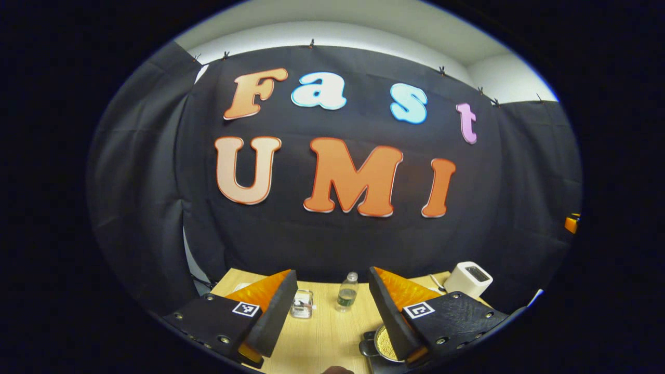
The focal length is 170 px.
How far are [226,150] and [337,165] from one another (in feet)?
1.38

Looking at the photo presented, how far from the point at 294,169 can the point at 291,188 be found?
0.08 m

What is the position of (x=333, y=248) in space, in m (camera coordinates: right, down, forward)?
(0.008, 0.261, 0.620)

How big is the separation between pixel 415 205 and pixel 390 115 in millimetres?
414

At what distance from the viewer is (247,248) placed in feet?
2.01

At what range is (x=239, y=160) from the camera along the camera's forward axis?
527 millimetres

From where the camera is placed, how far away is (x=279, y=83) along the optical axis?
49.2cm

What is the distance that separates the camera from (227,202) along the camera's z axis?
22.08 inches

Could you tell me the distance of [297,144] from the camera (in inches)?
20.73

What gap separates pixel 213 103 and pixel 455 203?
1220 mm

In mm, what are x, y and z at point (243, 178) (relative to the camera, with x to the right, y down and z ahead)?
(-323, -45, 545)

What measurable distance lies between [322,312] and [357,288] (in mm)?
188

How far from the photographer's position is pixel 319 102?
510 millimetres

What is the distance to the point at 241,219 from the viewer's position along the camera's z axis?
0.58 metres

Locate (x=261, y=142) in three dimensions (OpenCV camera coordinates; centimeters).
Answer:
(-24.1, -18.5, 50.9)

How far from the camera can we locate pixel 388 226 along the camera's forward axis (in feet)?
2.02

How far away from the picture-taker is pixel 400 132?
21.39 inches

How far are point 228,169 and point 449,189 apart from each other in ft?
3.02
